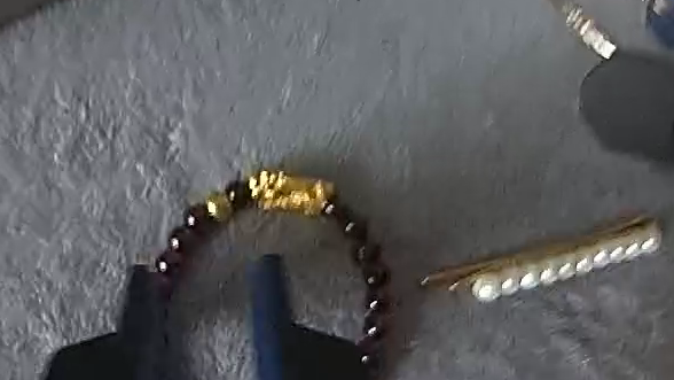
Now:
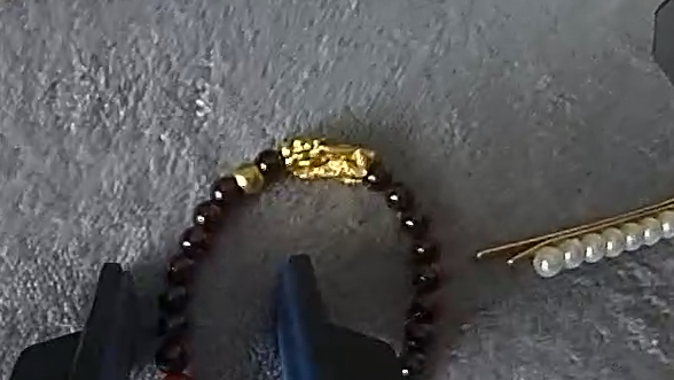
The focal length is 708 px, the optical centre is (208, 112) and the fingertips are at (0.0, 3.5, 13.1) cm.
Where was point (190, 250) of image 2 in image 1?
[167, 270]
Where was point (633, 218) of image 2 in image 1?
[569, 248]
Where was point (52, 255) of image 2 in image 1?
[35, 272]
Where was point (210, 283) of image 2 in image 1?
[184, 301]
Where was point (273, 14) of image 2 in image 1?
[241, 55]
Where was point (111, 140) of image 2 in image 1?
[91, 169]
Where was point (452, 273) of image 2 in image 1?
[401, 297]
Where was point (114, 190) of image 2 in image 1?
[93, 213]
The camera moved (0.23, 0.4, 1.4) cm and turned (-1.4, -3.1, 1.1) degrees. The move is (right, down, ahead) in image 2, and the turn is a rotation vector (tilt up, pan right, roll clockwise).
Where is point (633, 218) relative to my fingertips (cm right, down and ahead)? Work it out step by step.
In image 1: (569, 248)
Lens distortion: too large to triangulate
Depth ≈ 13.0 cm
Right of the camera ≈ 9.0 cm
Down from the camera ≈ 2.3 cm
Offset = (right, down, depth) - fingertips = (9.0, 2.3, 13.0) - (0.0, 3.5, 13.1) = (9.0, -1.2, -0.1) cm
Between the fingers? no
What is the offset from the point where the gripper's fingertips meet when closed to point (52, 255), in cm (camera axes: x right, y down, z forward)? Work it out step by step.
In image 1: (35, 272)
Lens distortion: too large to triangulate
Depth ≈ 12.5 cm
Right of the camera ≈ -2.9 cm
Down from the camera ≈ 2.6 cm
Offset = (right, down, depth) - fingertips = (-2.9, 2.6, 12.5) - (0.0, 3.5, 13.1) = (-2.9, -0.9, -0.6) cm
Between the fingers? maybe
